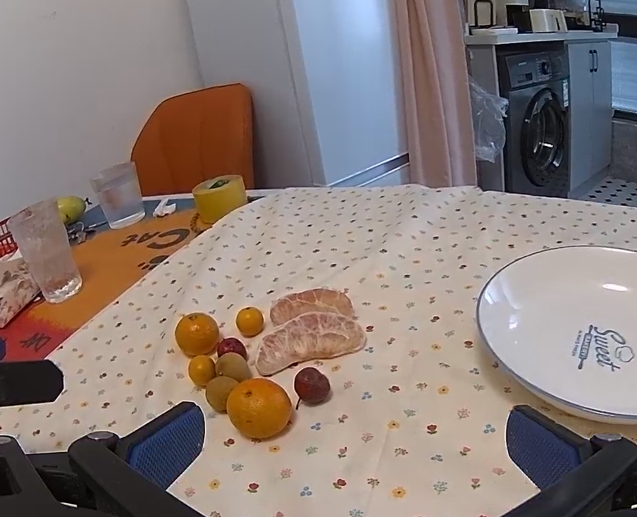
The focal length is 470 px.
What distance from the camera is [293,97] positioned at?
3.727 feet

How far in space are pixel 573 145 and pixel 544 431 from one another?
2.34 meters

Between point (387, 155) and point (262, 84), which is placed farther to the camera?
point (387, 155)

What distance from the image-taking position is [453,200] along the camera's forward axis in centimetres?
60.5

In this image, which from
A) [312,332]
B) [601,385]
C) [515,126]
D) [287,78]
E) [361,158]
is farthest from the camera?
[515,126]

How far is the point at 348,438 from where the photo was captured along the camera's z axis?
288 millimetres

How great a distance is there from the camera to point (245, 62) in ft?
4.01

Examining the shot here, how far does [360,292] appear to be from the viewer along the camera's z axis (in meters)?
0.44

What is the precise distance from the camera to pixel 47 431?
338 mm

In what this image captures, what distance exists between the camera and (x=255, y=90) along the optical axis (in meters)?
1.24

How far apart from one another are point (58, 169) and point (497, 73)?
1482mm

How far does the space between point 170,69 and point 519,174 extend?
135.1 centimetres

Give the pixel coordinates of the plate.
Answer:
(530, 377)

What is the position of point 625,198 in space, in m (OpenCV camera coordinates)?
(1.643, -0.356, 2.150)

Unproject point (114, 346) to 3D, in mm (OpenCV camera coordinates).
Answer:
(-206, 85, 437)

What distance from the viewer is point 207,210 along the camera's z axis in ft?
2.27

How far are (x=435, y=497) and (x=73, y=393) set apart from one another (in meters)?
0.33

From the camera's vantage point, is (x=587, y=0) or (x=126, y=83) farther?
(x=587, y=0)
